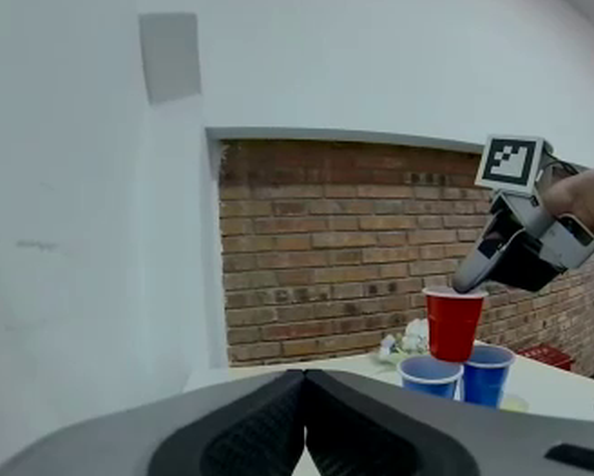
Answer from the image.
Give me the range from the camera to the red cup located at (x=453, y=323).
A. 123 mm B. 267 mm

B

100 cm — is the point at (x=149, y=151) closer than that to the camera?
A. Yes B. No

A

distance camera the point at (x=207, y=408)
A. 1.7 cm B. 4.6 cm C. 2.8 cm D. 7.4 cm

D

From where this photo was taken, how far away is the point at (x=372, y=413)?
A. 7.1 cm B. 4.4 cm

A

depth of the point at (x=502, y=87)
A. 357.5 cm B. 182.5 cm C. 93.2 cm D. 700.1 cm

C

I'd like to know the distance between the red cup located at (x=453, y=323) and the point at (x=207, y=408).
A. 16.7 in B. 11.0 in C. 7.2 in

B

